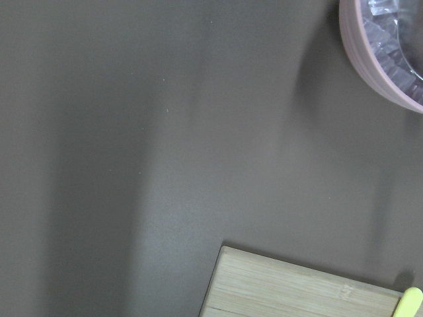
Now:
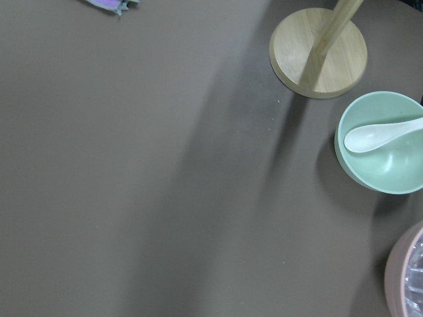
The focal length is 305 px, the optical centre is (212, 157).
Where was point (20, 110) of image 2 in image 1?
out of view
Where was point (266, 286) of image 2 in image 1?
[189, 56]
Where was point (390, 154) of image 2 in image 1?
out of view
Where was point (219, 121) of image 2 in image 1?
out of view
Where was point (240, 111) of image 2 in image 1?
out of view
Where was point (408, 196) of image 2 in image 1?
out of view
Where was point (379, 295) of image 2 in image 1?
[333, 47]
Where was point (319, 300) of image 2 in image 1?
[259, 64]
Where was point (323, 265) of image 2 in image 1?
[262, 19]
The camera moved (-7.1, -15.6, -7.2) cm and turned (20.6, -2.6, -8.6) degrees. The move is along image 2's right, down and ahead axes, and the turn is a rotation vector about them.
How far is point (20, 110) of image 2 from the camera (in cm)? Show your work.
Same point in image 1: out of view, so can't triangulate
Estimated depth ~ 44.5 cm
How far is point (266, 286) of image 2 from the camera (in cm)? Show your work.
Same point in image 1: (189, 56)
Lens distortion: small
Corrected for the turn = (189, 56) rotated by (-20.6, 2.6, 8.6) degrees = (210, 168)
Disparity in y = 168 - 286 = -118 px
Pixels from centre = 168 - 157 = 11 px
Depth = (focal length * move down - pixels from centre * move ahead) / disparity = (305 * (-15.6) - 11 * (-7.2)) / (-118) = (-4758 - (-79.2)) / (-118) = -4678.8 / (-118) = 39.7 cm
